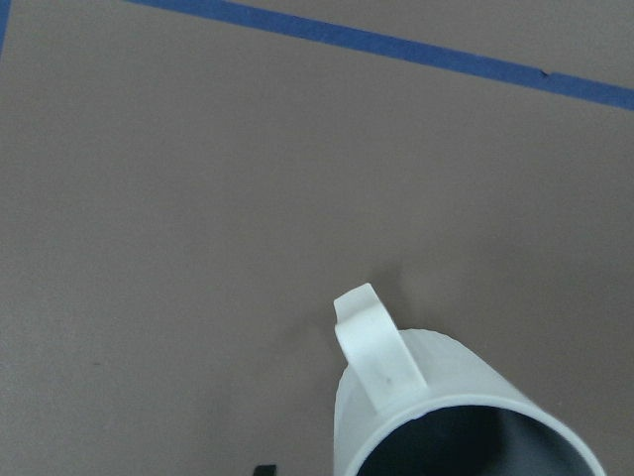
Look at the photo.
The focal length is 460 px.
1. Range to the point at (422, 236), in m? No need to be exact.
0.23m
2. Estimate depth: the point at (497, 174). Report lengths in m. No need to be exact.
0.22m
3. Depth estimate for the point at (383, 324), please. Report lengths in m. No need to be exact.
0.16m
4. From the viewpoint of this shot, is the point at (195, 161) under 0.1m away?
nope
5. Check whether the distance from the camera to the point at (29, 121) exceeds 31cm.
nope
